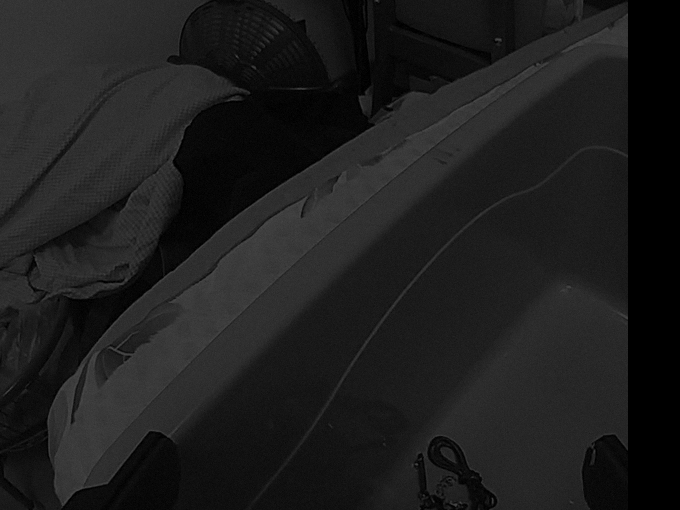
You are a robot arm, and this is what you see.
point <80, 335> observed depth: 73.8 centimeters
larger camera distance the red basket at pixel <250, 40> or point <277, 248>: the red basket at pixel <250, 40>
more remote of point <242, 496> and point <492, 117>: point <492, 117>
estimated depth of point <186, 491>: 13.1 centimeters
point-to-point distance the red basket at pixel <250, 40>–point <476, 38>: 41.5 centimeters
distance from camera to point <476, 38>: 79.7 centimeters
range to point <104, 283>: 72.2 centimeters
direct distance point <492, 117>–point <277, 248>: 23.7 centimeters
